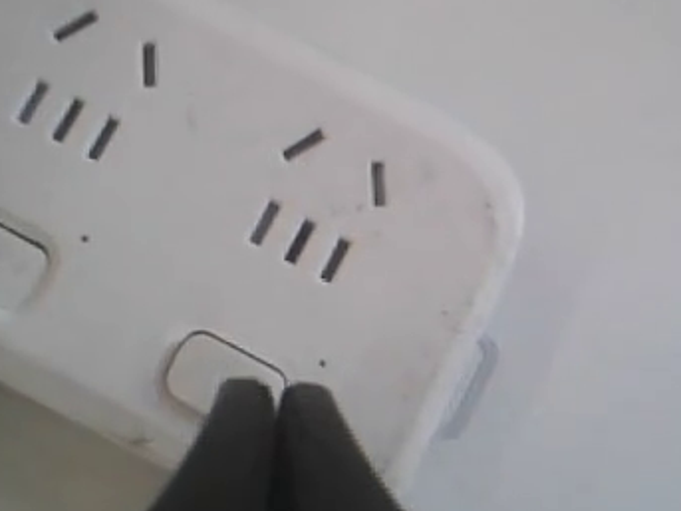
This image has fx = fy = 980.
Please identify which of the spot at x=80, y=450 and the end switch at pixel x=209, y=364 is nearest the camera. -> Looks like the end switch at pixel x=209, y=364.
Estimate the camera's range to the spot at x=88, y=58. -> Depth: 155 mm.
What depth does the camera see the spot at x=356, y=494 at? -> Roughly 101 mm.
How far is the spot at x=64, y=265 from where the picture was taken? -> Somewhere near 148 mm.
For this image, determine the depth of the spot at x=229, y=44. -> 159 mm.
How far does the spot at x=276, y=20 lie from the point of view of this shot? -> About 199 mm.
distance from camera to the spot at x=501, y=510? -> The spot at x=501, y=510 sits about 172 mm away.
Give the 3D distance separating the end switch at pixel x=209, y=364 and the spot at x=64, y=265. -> It comes to 27 mm.
